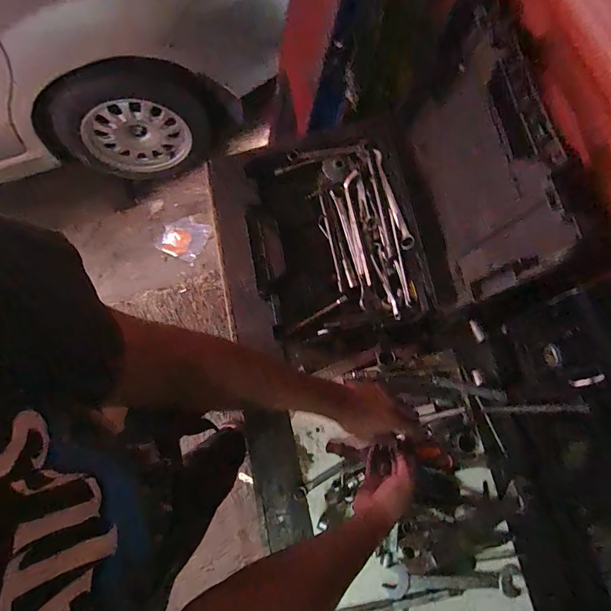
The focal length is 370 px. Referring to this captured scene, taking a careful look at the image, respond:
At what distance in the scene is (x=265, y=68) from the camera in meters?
1.417

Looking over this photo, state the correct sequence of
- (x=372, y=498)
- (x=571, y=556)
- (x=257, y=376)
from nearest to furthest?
(x=257, y=376), (x=372, y=498), (x=571, y=556)

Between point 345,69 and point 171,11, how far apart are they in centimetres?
74.0

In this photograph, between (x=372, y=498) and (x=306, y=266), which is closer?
(x=372, y=498)

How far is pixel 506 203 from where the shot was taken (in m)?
0.638

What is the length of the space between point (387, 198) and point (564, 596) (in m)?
0.809

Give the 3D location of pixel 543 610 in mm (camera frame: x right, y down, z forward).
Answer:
(414, 533, 622)

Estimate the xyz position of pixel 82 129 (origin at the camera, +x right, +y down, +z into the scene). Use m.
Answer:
(-0.853, -0.672, 1.489)

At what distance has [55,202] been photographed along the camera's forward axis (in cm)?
169.6

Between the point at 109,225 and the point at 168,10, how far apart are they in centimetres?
87.8

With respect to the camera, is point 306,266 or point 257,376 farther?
point 306,266

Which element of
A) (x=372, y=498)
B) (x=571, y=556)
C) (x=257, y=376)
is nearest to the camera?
(x=257, y=376)

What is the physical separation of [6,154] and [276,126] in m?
1.050

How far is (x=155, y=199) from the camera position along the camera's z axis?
177.0 centimetres

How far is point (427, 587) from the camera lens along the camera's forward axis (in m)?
0.666

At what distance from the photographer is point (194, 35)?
1.282 meters

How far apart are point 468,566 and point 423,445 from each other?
0.229 meters

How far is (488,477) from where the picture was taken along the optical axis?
0.698 metres

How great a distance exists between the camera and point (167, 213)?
1.737 metres

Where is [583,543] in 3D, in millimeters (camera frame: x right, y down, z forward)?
(511, 437, 659)

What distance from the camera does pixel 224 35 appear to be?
1305mm

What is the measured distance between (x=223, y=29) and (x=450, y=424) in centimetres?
139.7
